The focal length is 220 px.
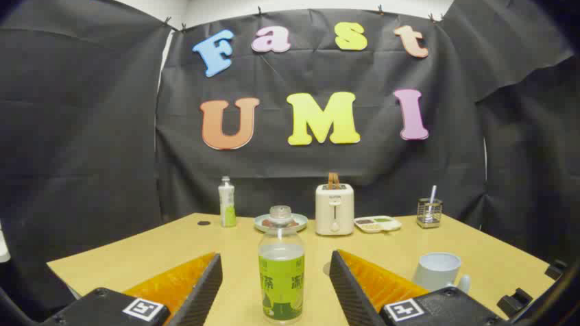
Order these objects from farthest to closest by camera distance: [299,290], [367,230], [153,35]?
[153,35] → [367,230] → [299,290]

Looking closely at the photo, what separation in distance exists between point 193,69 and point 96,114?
632 mm

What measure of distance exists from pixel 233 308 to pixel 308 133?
35.05 inches

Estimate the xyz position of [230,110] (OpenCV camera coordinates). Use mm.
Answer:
(-293, -302, 1049)

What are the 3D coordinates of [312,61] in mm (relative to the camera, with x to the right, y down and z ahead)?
(121, -603, 1034)

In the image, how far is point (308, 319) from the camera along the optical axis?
0.235m

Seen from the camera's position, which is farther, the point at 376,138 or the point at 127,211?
the point at 376,138

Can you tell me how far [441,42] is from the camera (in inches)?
36.09

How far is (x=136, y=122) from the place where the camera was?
0.818 m

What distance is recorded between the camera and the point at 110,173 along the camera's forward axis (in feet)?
2.206

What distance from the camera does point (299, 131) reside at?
1.032 m

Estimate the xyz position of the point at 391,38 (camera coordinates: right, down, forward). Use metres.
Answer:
(0.605, -0.847, 0.994)

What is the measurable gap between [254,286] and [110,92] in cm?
97.8

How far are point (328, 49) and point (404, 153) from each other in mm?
734

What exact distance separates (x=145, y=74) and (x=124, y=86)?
0.530 feet

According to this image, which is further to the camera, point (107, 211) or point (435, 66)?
point (435, 66)

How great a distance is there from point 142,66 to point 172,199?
0.802 metres

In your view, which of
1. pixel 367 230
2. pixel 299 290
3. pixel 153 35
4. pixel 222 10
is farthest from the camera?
pixel 222 10

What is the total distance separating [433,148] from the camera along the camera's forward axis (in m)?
0.950

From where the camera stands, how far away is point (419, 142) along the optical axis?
3.157 feet

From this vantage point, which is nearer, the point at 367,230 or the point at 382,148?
the point at 367,230

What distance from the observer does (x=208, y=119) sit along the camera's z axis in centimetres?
103.4

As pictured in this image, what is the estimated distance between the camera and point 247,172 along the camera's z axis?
1.015 metres
